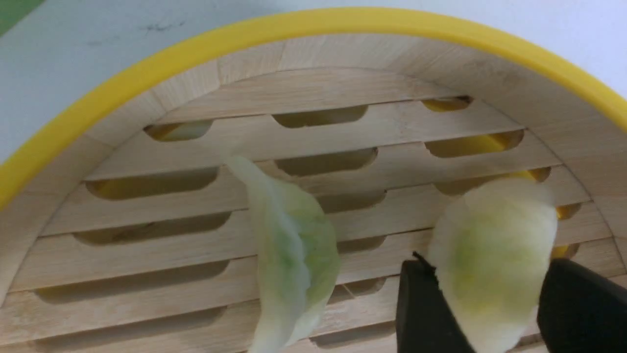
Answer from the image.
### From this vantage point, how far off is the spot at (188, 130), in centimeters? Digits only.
13.2

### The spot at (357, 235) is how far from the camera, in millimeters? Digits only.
145

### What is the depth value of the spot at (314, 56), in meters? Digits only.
0.126

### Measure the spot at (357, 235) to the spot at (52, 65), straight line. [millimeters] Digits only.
121

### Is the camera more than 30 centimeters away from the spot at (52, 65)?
no

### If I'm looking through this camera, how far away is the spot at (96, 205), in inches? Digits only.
4.9

